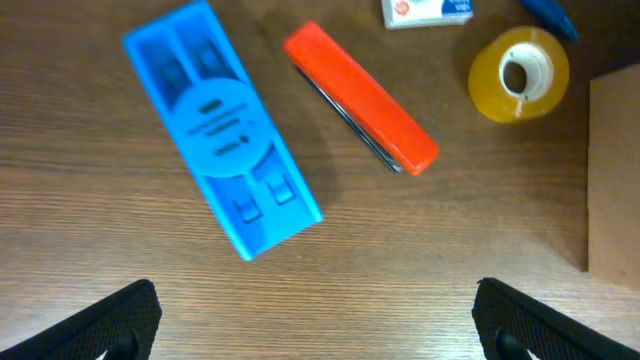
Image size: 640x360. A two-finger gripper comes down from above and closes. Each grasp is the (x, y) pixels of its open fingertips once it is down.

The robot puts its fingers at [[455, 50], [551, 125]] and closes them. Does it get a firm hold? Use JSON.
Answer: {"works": true}

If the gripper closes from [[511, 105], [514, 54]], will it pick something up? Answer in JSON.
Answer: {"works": false, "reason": "too_narrow"}

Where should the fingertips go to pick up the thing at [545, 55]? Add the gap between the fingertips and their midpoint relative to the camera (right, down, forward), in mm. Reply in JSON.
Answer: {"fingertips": [[487, 25], [534, 133]], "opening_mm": 76, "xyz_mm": [124, -65, 209]}

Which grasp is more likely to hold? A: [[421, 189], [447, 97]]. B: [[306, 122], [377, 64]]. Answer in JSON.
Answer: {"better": "B", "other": "off_balance"}

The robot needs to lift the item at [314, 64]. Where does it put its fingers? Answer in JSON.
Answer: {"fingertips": [[314, 142], [393, 71]]}

